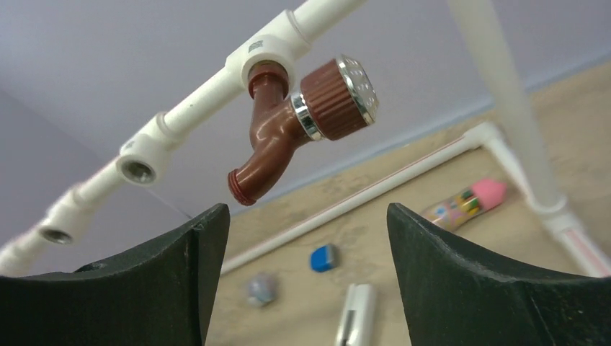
1. What's the camera's distance to point [28, 166]?
approx. 710 millimeters
2. Find a white tee fitting. Give the pixel, then the depth in millimetres.
[267, 50], 204 millimeters
3. I want the one farther from the camera, point [256, 127] or point [443, 330].
point [256, 127]
